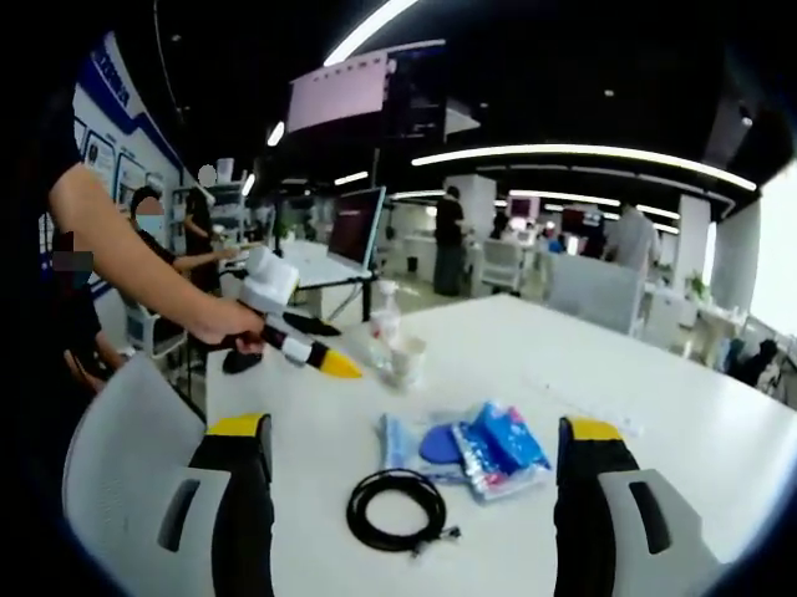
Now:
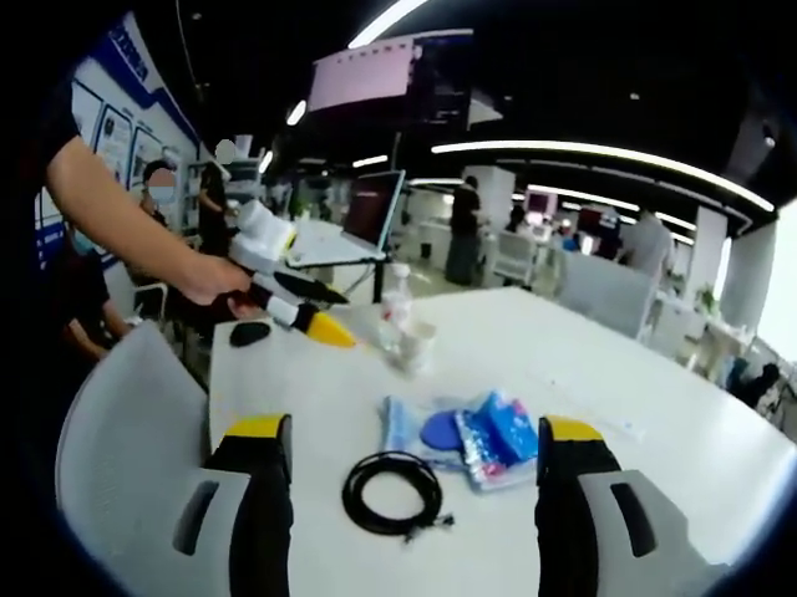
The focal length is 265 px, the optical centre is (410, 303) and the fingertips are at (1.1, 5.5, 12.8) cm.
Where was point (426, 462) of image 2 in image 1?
[427, 476]
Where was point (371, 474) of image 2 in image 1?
[374, 493]
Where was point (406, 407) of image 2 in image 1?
[403, 424]
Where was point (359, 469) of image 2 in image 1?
[361, 489]
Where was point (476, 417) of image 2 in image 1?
[472, 428]
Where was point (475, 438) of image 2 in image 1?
[474, 449]
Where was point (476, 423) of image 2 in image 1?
[473, 434]
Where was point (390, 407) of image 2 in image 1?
[387, 425]
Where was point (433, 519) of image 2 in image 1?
[439, 533]
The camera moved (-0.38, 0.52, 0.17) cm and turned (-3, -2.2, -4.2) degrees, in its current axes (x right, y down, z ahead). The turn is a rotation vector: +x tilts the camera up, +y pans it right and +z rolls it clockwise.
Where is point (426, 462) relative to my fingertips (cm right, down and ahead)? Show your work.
Match in image 1: (427, 476)
Lens distortion: too large to triangulate
Depth by eye ≈ 27.4 cm
Right of the camera ≈ 2.0 cm
Down from the camera ≈ 18.9 cm
From the fingertips = (right, down, depth) − fingertips = (2.0, 18.9, 27.4) − (1.1, 5.5, 12.8) = (0.9, 13.4, 14.6) cm
Is that point where the fingertips would close? no
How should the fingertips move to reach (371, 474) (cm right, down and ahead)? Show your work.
Match in image 1: (374, 493)
Lens distortion: too large to triangulate
Depth by eye ≈ 25.8 cm
Right of the camera ≈ -4.5 cm
Down from the camera ≈ 19.9 cm
From the fingertips = (right, down, depth) − fingertips = (-4.5, 19.9, 25.8) − (1.1, 5.5, 12.8) = (-5.6, 14.4, 13.0) cm
Is that point where the fingertips would close? no
